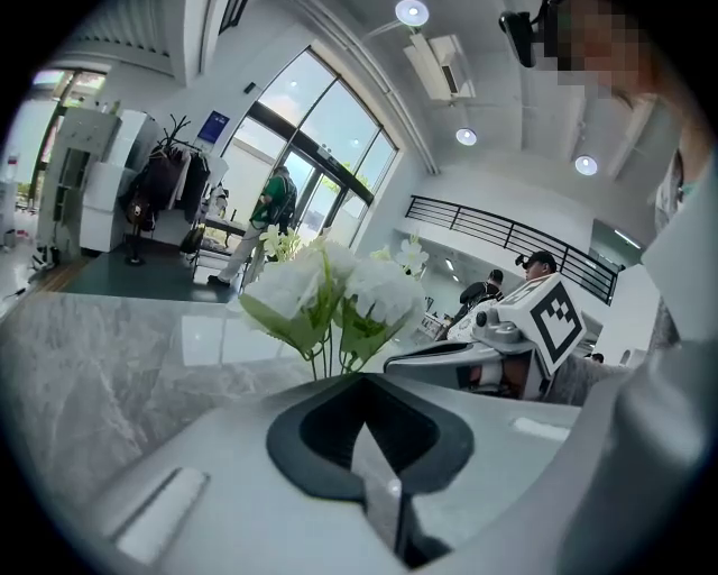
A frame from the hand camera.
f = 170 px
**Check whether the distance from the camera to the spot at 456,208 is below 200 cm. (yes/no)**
no

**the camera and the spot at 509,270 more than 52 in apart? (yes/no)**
yes

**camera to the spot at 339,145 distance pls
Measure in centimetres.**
297.9 cm

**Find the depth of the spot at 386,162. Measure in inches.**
158.1 in

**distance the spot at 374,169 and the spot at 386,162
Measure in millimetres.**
525 mm

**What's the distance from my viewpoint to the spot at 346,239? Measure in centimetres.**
427.2 cm

